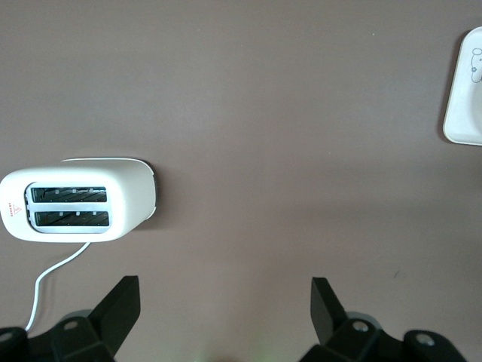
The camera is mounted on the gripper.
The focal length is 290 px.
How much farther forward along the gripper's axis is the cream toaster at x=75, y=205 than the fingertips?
~33.8 cm
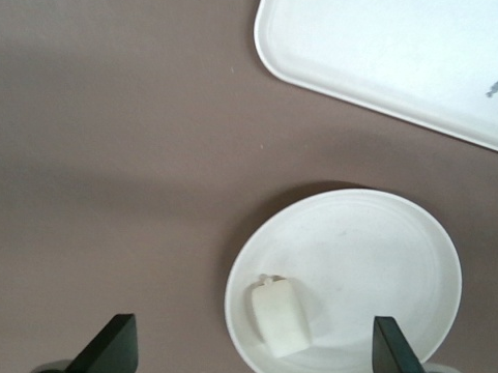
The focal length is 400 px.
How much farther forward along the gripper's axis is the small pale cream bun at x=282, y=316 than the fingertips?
~14.5 cm
